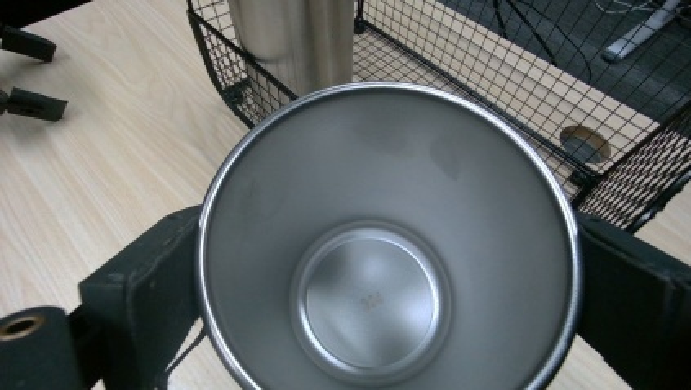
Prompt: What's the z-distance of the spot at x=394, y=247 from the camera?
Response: ~11.7 centimetres

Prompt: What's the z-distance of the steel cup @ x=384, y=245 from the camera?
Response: ~11.8 centimetres

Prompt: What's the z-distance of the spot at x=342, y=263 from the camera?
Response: ~11.6 centimetres

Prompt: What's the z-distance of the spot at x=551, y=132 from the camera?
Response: ~36.1 centimetres

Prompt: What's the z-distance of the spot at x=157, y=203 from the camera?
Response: ~30.7 centimetres

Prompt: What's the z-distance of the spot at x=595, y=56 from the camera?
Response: ~134.2 centimetres

